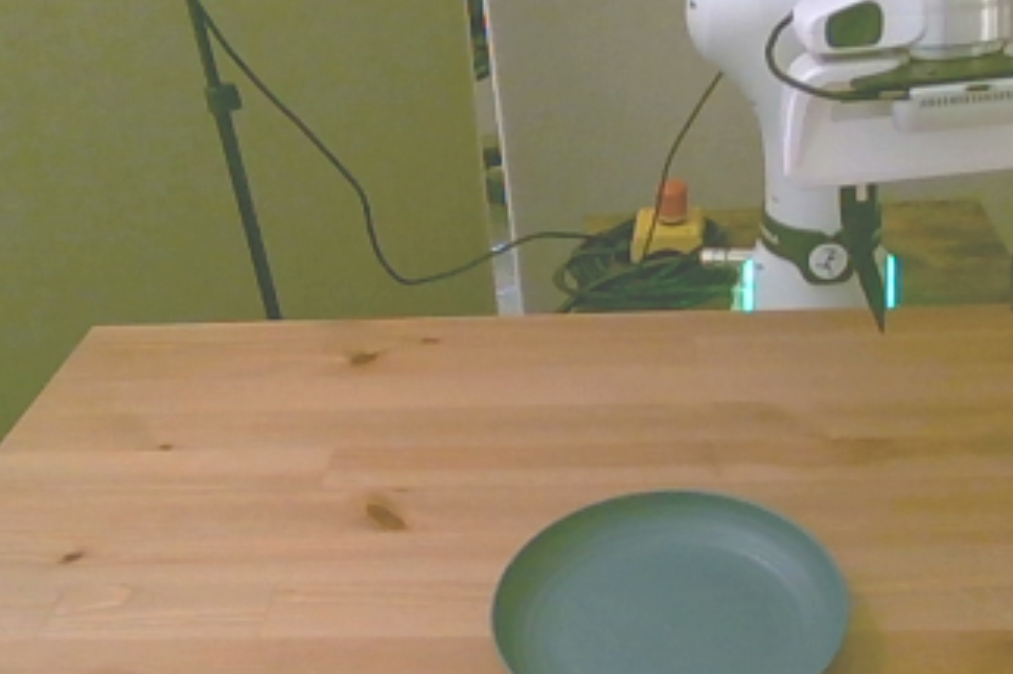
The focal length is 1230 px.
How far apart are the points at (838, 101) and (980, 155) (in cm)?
8.8
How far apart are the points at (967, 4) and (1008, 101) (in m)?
0.07
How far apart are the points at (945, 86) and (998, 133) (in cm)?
4.2
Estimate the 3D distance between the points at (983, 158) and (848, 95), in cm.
8.7
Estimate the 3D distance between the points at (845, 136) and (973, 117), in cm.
7.3
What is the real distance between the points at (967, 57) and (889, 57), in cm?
4.2
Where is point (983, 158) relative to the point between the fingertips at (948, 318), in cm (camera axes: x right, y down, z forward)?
0.3, -8.7, -6.5
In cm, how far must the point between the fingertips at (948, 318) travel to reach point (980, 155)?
11.1
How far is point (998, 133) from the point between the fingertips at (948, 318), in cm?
12.4
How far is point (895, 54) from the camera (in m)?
0.67
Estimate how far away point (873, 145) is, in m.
0.71
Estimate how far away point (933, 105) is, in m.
0.70
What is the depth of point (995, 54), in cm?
67.9
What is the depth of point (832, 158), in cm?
71.0
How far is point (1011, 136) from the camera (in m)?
0.70
